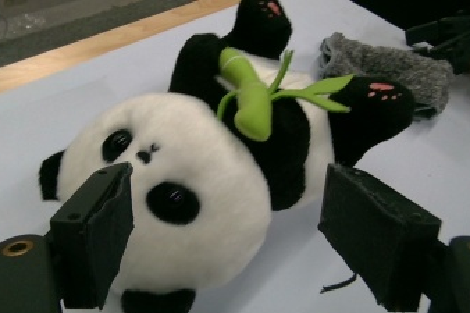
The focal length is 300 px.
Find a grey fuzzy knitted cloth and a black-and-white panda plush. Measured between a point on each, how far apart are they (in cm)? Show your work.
Grey fuzzy knitted cloth: at (349, 57), depth ≈ 35.8 cm
Black-and-white panda plush: at (217, 177), depth ≈ 16.0 cm
Gap in the image plane ≈ 21.6 cm
Depth gap = 35.8 − 16.0 = 19.8 cm
Distance = √(gap in the image plane² + depth gap²) = √(21.6² + 19.8²) = 29.3 cm
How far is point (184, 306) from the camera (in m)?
0.172
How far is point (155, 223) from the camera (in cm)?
15.9
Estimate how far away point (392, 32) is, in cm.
47.9
